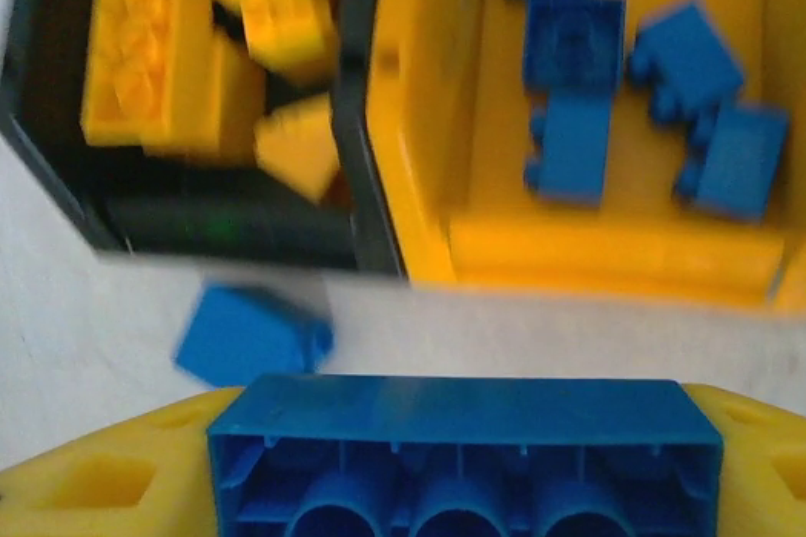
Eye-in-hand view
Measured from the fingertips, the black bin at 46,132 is 17 cm away.
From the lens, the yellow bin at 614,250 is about 17 cm away.
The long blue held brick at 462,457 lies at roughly 7 cm from the camera.
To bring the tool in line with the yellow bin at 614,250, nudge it right.
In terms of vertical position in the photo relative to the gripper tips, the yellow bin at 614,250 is further up.
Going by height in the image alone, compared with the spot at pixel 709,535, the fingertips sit higher.
